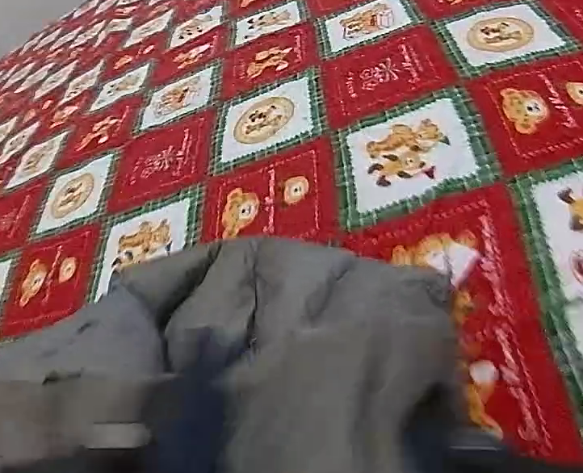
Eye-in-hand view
- camera proximity the spot at pixel (399, 23) vs the spot at pixel (350, 229): The spot at pixel (350, 229).
- distance camera to the spot at pixel (139, 43): 629 mm.
- the spot at pixel (260, 278) z-depth: 220 mm.
- farther object (the spot at pixel (279, 36) | the spot at pixel (579, 459)): The spot at pixel (279, 36).
- range to the spot at pixel (287, 65): 401 mm.
